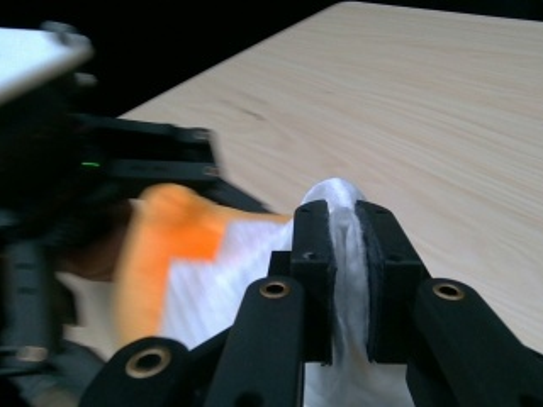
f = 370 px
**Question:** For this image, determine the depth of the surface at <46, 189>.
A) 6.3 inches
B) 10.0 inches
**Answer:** A

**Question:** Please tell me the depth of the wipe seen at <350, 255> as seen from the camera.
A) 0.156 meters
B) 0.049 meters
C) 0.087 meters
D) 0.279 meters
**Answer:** C

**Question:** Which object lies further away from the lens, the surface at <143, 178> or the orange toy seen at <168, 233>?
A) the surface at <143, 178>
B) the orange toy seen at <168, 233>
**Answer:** A

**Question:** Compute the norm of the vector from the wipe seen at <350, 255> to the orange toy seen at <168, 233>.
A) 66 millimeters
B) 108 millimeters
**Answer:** A

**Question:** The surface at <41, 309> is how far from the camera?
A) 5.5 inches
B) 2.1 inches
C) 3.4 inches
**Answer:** A

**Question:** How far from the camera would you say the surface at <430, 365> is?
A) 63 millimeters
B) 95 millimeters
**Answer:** A

